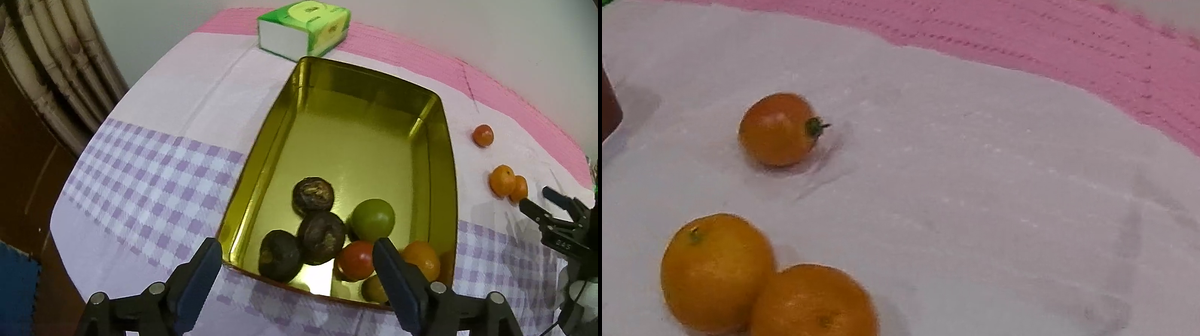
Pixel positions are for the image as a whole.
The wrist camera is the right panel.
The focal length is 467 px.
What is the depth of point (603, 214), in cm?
19.3
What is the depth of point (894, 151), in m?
0.21
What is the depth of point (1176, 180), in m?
0.19
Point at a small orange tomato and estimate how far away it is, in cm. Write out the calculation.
Position in the image: (778, 128)
Opposite edges: (747, 156), (812, 107)
Apparent size = √((812 − 747)² + (156 − 107)²) = 81 px
Real size ≈ 3.5 cm
Distance = focal length × real size ÷ apparent size = 467 × 3.5 ÷ 81 = 20.2 cm
